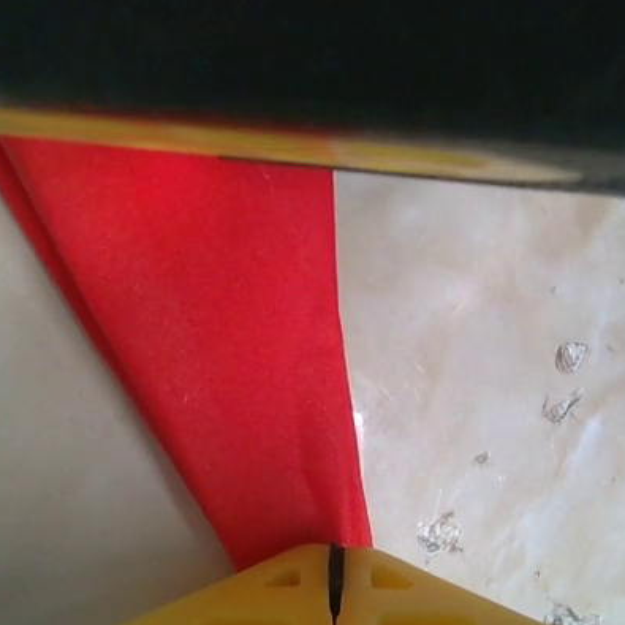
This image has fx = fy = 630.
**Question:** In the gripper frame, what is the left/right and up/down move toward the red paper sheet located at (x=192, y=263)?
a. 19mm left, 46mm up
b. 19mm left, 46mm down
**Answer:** a

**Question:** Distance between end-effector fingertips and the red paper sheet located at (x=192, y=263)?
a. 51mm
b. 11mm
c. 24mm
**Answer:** a

